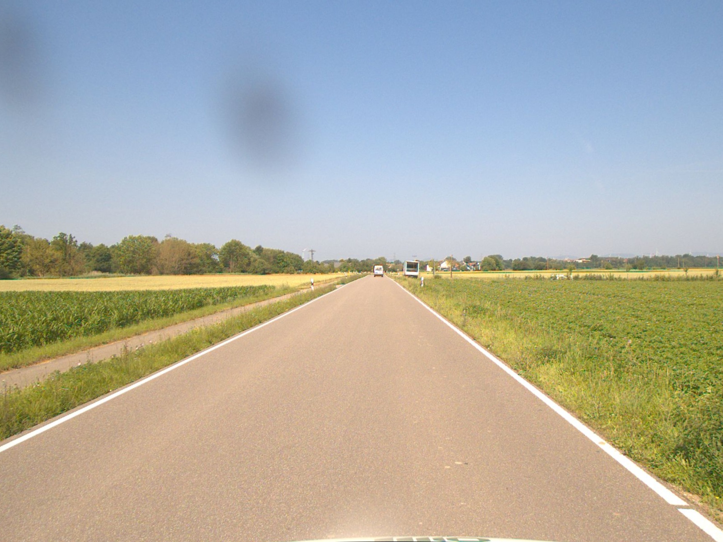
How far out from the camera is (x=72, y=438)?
286 inches

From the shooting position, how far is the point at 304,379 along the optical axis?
1033 cm

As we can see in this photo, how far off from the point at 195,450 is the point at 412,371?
4.88m

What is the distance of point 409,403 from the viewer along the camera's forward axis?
8420mm

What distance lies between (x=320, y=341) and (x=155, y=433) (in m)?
8.66

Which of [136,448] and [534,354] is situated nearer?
[136,448]

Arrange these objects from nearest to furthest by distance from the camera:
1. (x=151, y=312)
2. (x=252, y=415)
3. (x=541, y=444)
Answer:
(x=541, y=444), (x=252, y=415), (x=151, y=312)

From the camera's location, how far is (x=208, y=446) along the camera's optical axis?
6.56m

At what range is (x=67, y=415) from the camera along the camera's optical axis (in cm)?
863

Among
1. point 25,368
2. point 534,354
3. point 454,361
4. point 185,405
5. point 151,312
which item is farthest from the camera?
point 151,312

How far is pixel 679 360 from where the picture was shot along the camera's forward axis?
42.2ft

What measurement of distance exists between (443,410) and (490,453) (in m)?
1.84

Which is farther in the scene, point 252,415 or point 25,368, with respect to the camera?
point 25,368

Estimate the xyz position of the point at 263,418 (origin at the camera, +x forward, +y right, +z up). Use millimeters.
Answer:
(7731, -1030, -1485)

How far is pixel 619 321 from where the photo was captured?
886 inches

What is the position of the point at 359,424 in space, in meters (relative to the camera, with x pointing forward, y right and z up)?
(7.24, -0.02, -1.45)

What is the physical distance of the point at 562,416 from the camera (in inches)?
302

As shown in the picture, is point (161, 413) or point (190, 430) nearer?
point (190, 430)

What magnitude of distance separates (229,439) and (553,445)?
2.95 meters

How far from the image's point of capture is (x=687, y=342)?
16.1 m

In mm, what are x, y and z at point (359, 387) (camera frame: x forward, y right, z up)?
(9453, -19, -1438)

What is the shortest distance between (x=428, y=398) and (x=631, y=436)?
2.73 meters

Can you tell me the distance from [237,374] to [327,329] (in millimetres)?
8123
